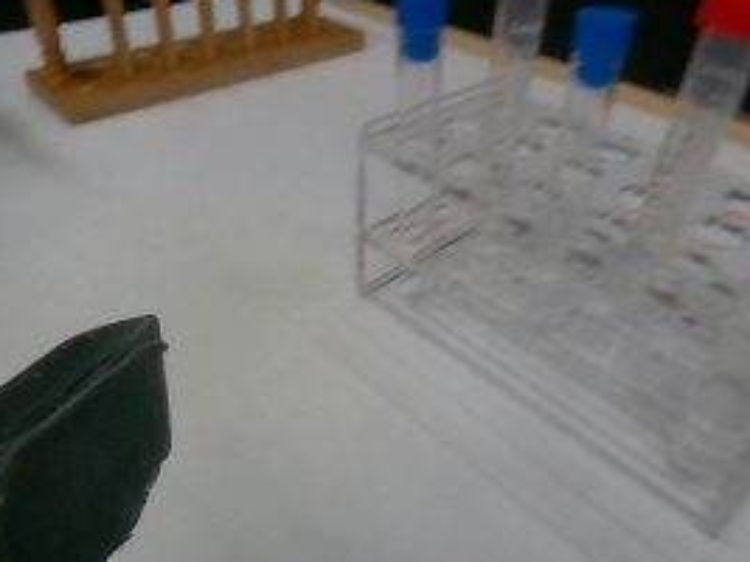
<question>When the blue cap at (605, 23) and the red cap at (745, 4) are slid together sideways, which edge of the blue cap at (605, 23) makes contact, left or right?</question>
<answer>right</answer>
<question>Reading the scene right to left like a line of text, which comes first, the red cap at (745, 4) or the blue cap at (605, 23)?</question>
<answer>the red cap</answer>
